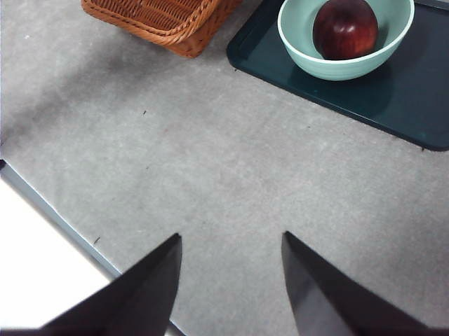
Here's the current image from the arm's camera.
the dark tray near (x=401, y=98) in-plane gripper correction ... Right by 6.5 in / up by 0.9 in
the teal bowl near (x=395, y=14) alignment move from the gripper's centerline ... Right by 6.2 in / up by 3.9 in
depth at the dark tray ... 12.1 in
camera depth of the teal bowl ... 12.0 in
